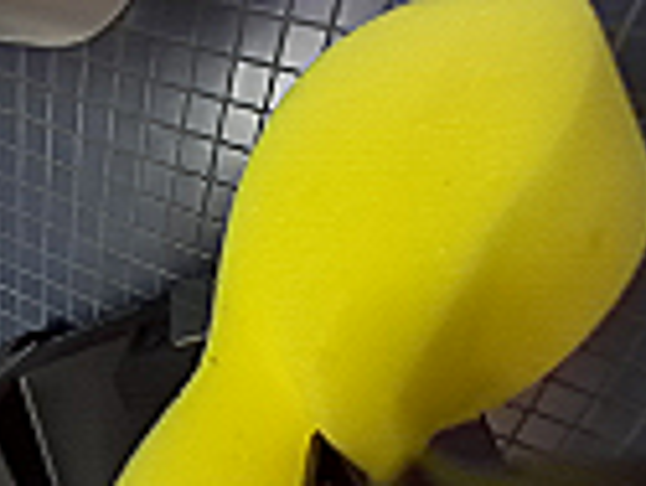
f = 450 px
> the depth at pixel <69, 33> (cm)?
About 54.4 cm.
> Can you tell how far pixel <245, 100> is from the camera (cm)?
About 53.5 cm.
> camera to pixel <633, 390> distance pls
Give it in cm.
About 52.3 cm.
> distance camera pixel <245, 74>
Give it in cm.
About 52.5 cm.
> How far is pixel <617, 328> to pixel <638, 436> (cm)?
About 13.9 cm.
